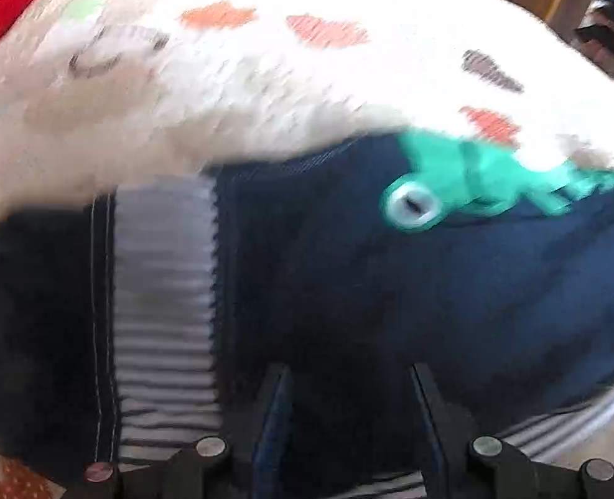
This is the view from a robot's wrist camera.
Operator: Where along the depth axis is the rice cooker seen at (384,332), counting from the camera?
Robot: not in frame
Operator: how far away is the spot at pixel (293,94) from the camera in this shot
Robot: 257 mm
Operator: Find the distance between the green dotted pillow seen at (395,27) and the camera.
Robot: no green dotted pillow in view
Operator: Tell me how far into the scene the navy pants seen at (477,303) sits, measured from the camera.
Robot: 157 mm
